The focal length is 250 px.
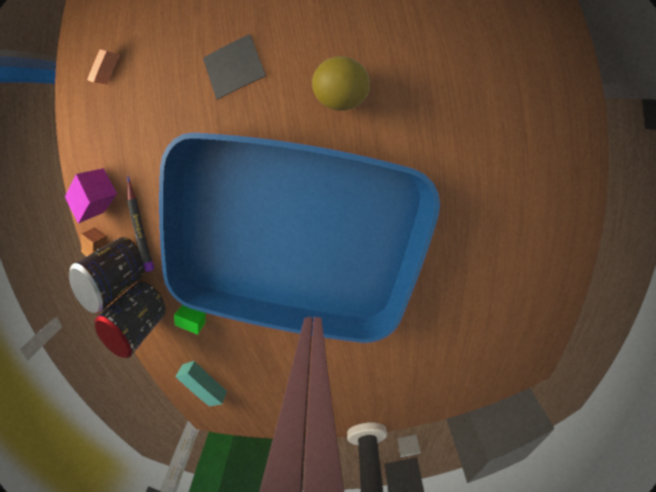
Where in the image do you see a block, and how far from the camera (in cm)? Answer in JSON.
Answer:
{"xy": [190, 319], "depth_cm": 31.8}

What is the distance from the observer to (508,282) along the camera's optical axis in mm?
320

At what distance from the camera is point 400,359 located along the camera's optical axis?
1.221 feet

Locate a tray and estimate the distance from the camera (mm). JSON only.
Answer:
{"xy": [292, 234], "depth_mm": 294}

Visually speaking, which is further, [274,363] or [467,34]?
[274,363]

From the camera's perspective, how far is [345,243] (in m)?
0.298

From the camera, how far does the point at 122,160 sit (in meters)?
0.260

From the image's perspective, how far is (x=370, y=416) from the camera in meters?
0.439

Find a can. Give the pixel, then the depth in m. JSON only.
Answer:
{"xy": [106, 274], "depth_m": 0.231}

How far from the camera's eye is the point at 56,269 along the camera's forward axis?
1.278 meters

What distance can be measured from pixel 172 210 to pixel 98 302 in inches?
6.19

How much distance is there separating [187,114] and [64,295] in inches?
103.38

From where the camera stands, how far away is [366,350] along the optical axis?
14.31 inches

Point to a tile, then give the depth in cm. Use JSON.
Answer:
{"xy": [234, 67], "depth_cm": 22.3}

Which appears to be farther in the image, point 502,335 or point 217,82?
point 502,335

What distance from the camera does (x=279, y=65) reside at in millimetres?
226

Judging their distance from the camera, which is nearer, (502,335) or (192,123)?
(192,123)

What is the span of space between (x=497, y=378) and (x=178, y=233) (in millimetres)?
652

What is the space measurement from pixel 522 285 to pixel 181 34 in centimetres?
61.7

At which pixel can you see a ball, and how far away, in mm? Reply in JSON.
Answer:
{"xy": [340, 83], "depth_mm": 188}

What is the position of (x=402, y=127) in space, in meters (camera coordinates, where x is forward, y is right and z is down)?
(0.251, 0.083, -0.132)

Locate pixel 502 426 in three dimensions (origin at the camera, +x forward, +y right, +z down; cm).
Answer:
(81.2, 87.6, 90.7)

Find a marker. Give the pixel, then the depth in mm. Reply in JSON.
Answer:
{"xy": [138, 229], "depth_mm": 284}
